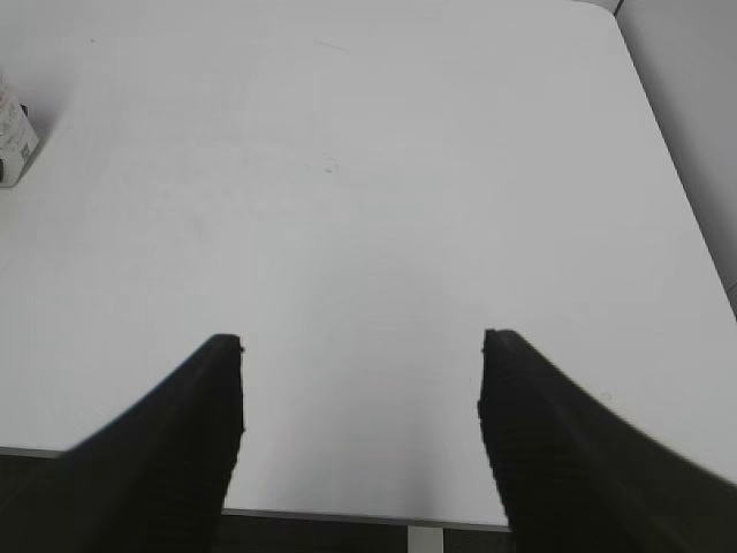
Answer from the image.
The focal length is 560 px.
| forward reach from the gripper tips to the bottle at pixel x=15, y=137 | 12.7 inches |
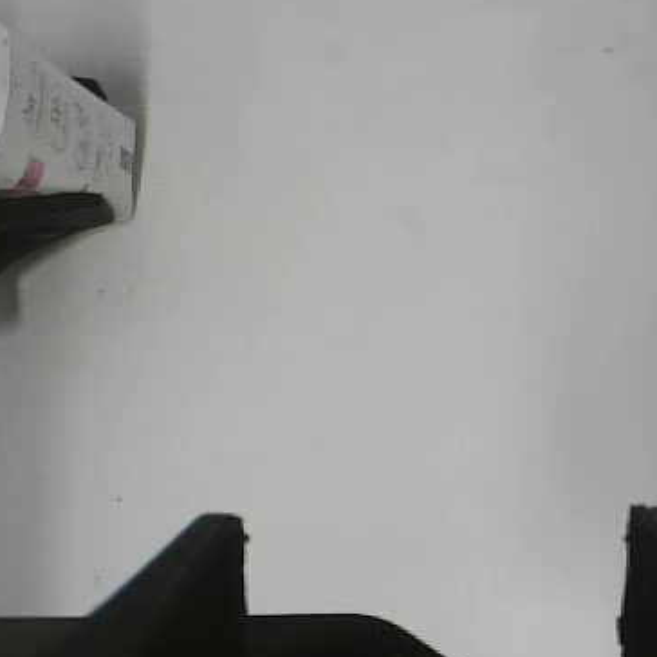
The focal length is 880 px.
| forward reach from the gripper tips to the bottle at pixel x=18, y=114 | 11.1 inches |
